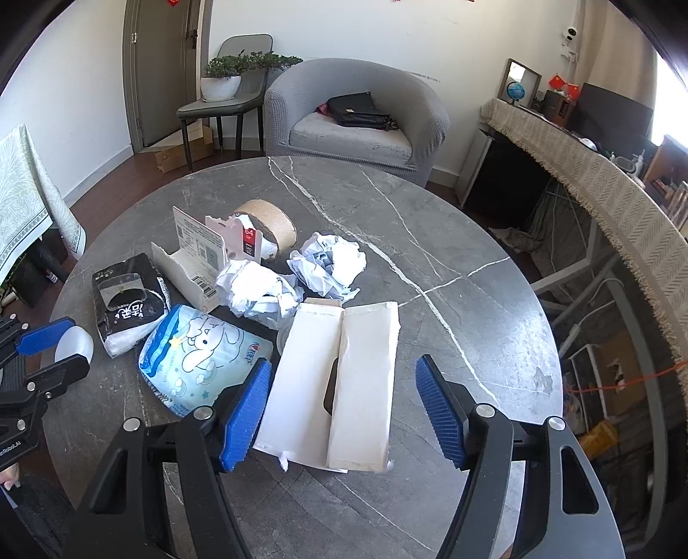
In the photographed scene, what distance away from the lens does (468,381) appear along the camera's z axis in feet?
0.527

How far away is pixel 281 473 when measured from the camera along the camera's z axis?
0.112 metres

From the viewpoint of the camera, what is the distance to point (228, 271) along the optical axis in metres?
0.140

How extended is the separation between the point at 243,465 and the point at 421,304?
0.166 m

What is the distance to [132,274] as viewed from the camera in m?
0.133

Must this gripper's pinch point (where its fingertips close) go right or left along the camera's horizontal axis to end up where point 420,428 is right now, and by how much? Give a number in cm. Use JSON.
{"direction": "right", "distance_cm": 4.5}

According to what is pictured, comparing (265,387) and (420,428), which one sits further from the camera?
(420,428)

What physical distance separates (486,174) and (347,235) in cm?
135.5

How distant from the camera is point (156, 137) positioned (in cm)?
165.2

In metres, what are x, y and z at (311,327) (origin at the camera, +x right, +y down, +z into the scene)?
(-0.015, 0.018, 0.123)

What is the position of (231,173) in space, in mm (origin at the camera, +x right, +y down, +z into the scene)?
(-143, -148, 292)

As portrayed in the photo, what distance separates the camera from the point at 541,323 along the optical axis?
20.5cm

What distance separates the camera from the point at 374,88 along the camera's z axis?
3.516 ft

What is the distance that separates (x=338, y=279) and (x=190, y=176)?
270mm

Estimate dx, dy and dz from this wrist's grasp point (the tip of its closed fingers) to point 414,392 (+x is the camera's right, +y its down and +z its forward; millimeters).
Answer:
(43, 28, 23)

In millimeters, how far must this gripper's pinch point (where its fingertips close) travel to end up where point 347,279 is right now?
59

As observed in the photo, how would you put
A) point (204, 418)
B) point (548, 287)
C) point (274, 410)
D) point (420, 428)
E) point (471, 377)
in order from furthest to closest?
point (548, 287) → point (471, 377) → point (420, 428) → point (274, 410) → point (204, 418)

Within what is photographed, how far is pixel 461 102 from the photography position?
44.43 inches

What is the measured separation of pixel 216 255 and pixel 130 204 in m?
1.487

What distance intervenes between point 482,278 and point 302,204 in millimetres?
196

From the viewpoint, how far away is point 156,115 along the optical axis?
1.511 m

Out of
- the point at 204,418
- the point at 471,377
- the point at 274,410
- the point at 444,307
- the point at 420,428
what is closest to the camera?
the point at 204,418

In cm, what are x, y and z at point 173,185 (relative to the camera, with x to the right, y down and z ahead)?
(-21.5, -13.3, 26.6)

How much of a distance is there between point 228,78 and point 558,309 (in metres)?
1.895

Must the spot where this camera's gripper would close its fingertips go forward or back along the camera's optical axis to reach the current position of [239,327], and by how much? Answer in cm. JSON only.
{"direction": "forward", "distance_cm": 2.9}

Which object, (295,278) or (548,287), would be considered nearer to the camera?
(295,278)
